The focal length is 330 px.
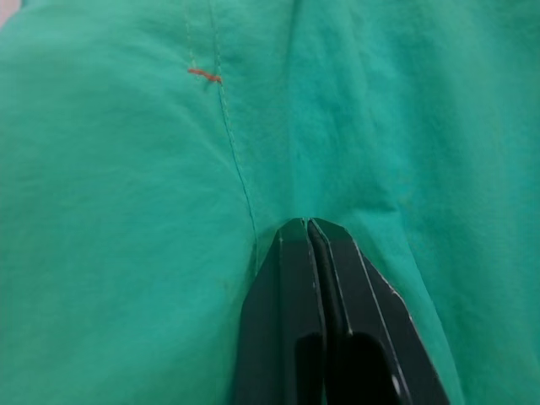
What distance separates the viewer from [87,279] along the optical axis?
73mm

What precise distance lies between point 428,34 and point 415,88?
0.062ft

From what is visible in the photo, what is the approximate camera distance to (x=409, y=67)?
106 mm

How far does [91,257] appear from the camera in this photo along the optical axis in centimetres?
7.5

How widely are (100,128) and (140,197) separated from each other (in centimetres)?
2.0

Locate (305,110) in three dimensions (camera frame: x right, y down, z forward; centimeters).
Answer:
(1.1, -2.8, 10.3)

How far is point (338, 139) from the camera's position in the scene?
0.101 meters

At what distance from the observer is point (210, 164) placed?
0.302 ft

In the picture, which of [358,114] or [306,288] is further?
[358,114]

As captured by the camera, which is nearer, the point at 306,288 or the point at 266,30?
the point at 306,288

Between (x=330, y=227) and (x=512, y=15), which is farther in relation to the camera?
(x=512, y=15)

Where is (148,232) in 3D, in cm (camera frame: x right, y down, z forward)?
(-2.9, 0.7, 8.0)

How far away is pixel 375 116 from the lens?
0.340 ft

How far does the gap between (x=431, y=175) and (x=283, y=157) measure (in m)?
0.044

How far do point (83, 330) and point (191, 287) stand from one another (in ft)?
0.077

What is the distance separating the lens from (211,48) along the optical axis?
9.9cm

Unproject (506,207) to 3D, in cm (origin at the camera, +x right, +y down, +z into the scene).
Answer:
(6.7, 0.1, 9.3)

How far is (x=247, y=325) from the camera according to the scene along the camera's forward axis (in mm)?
62

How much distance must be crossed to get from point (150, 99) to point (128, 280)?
4.7 cm

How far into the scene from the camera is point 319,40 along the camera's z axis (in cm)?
10.6

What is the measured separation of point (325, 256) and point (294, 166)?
37mm
